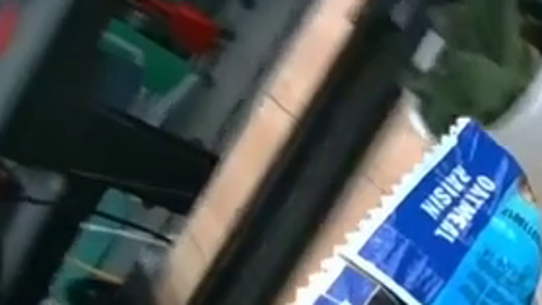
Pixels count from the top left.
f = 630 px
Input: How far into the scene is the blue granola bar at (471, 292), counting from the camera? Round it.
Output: Approximately 8 cm.
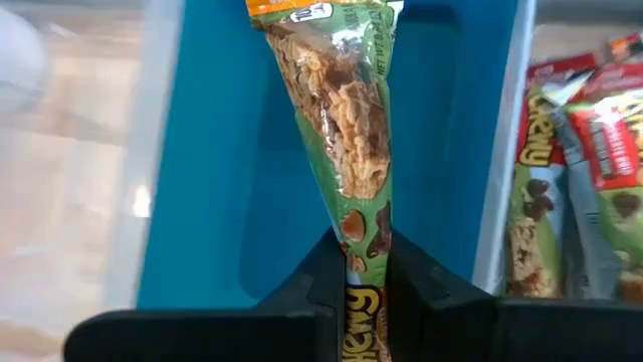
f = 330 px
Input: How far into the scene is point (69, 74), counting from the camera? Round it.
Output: Approximately 23 cm.
